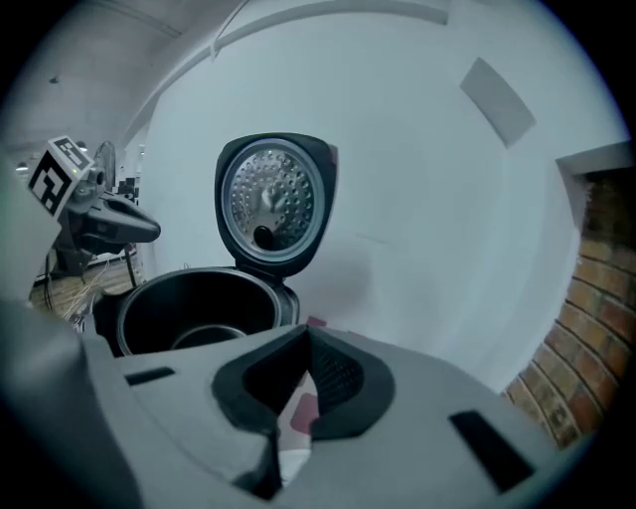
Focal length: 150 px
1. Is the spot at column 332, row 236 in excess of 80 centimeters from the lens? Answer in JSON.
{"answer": false}
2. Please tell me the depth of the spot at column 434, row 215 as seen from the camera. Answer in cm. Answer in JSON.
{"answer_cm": 31.6}
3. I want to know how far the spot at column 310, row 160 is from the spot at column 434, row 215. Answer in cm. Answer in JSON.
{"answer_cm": 33.5}
